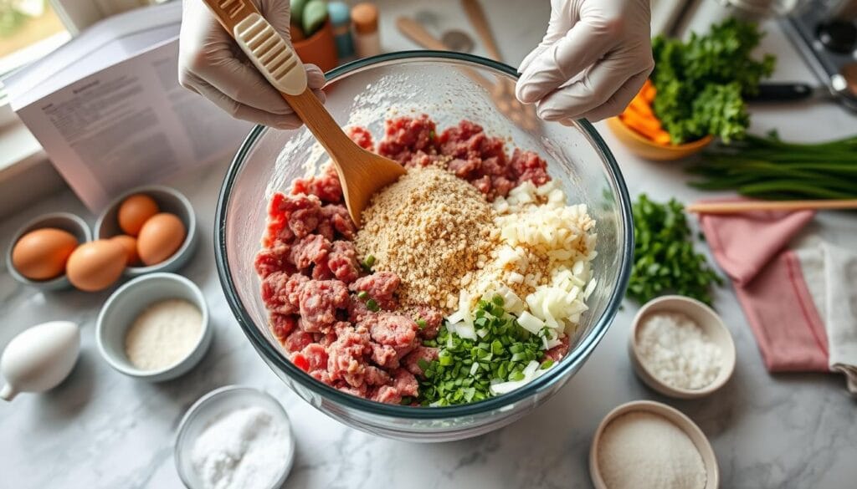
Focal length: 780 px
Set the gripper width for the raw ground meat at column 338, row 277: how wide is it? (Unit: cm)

~21.6 cm

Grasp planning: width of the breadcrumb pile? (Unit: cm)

~10.7 cm

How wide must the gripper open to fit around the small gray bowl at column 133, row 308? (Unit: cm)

~9.6 cm

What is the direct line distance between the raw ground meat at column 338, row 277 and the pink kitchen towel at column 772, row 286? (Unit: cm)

~39.8 cm

